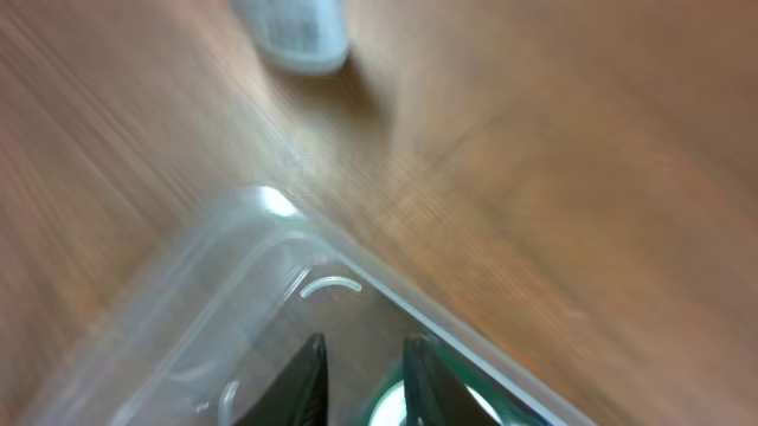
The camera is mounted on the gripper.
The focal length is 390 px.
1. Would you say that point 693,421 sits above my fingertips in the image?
No.
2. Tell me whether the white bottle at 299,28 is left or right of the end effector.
Left.
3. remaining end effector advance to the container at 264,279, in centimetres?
10.2cm.
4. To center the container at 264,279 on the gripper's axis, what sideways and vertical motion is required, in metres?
0.061m to the left, then 0.049m down.
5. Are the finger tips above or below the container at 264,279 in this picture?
Below.
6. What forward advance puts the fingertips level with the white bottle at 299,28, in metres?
0.135m.
